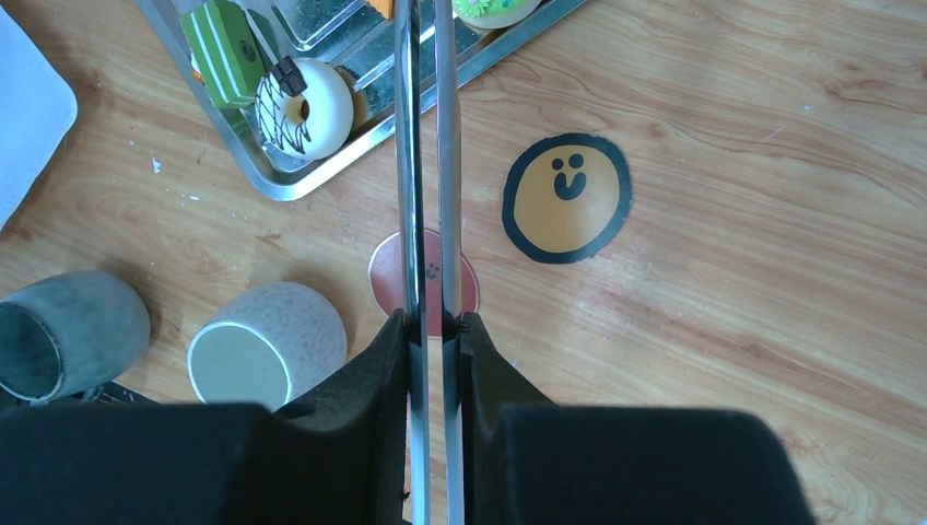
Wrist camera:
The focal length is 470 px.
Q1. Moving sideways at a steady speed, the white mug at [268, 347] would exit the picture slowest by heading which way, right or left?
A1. right

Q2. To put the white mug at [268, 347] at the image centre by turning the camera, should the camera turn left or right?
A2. left

